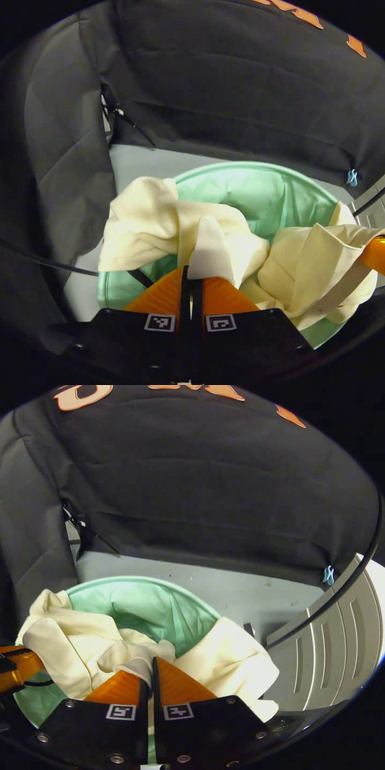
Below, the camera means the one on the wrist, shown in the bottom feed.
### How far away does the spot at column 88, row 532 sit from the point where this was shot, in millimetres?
About 810 millimetres.

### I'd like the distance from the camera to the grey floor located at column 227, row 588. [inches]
About 34.8 inches.

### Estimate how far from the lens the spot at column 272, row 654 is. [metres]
About 0.582 metres.

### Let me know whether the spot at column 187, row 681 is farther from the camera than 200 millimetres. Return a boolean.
False

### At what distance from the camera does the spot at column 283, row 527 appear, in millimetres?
About 760 millimetres.

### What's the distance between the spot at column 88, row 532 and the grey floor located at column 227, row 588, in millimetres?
About 852 millimetres.

